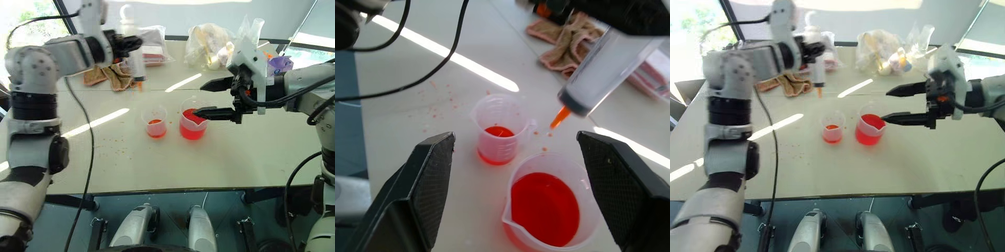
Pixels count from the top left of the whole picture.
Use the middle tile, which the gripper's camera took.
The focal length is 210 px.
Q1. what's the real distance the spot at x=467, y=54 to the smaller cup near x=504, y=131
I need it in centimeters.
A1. ~24.0 cm

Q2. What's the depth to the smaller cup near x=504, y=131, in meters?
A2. The smaller cup near x=504, y=131 sits about 0.330 m away.

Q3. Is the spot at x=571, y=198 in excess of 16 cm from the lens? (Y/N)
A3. Y

